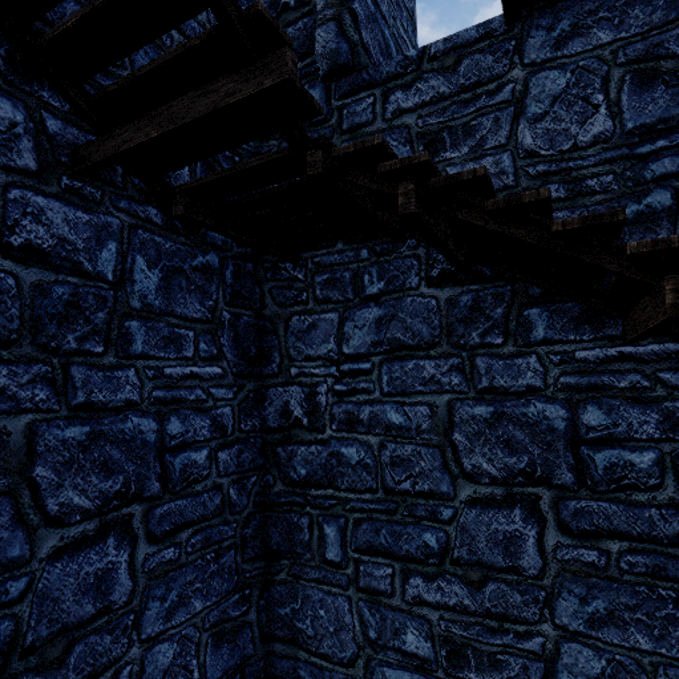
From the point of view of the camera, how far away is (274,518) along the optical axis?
16.3 ft

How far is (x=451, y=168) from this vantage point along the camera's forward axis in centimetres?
435

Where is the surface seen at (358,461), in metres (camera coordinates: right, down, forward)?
(0.21, 1.35, 4.58)

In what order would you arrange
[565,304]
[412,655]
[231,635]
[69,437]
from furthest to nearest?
[231,635]
[412,655]
[565,304]
[69,437]

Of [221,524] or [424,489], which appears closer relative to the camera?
[424,489]

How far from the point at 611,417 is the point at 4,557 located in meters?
4.66

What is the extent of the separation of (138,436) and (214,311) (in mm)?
1570

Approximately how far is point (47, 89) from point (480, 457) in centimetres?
473

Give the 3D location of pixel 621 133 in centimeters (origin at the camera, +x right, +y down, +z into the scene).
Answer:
(239, -173, 367)

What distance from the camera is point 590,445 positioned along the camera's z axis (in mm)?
3559

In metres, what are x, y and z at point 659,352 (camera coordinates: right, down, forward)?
(2.59, 0.12, 3.39)

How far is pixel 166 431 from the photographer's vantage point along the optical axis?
403cm

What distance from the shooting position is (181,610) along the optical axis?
3.97 metres

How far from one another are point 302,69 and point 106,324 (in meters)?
3.87

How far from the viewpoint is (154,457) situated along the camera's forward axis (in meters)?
3.89

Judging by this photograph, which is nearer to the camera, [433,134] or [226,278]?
[433,134]

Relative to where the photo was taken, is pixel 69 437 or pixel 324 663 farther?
pixel 324 663

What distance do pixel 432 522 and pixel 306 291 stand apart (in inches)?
114

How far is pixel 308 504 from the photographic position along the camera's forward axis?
15.8ft

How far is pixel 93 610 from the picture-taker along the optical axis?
3.27 m

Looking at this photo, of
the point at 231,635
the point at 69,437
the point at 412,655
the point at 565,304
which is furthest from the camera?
the point at 231,635

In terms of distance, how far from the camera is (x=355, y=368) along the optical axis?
15.4 ft

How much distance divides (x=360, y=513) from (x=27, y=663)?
293 centimetres
